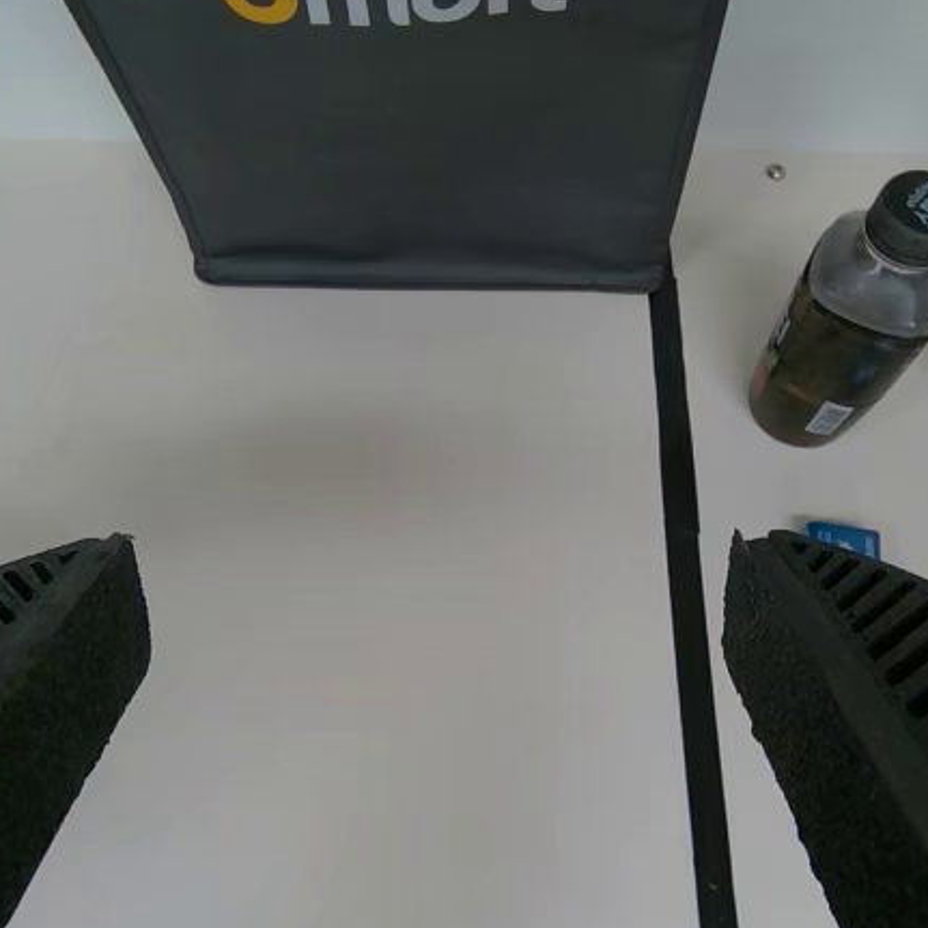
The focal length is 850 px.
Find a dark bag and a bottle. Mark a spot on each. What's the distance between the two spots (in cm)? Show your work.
Dark bag: at (345, 136), depth ≈ 44.0 cm
Bottle: at (875, 287), depth ≈ 38.2 cm
Gap in the image plane ≈ 26.8 cm
Depth gap = 44.0 − 38.2 = 5.8 cm
Distance = √(gap in the image plane² + depth gap²) = √(26.8² + 5.8²) = 27.4 cm
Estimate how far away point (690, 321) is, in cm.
53.5
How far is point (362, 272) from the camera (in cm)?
53.1
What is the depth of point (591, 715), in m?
0.430
